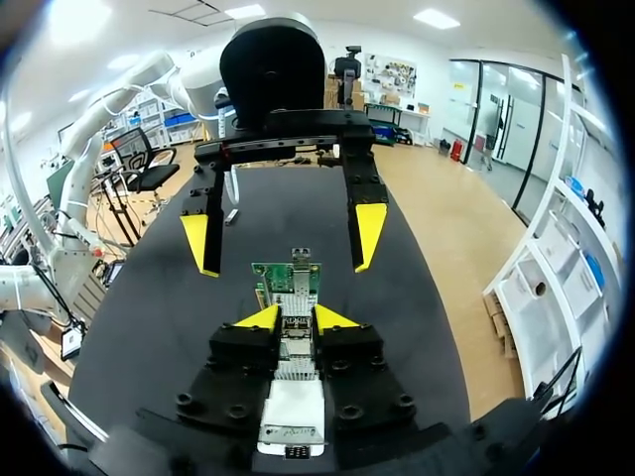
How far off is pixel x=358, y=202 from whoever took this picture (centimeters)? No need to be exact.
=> Roughly 11 centimetres
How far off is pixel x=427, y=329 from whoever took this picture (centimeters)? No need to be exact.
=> Roughly 27 centimetres
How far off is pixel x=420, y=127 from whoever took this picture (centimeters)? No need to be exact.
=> Roughly 346 centimetres
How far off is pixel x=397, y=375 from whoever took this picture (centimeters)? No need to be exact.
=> Roughly 22 centimetres
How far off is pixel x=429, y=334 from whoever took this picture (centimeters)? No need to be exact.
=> Roughly 26 centimetres
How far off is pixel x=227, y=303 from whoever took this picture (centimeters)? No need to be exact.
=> Roughly 31 centimetres
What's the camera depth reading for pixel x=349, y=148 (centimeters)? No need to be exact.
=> Roughly 13 centimetres
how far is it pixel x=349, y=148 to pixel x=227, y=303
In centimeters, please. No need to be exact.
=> Roughly 30 centimetres
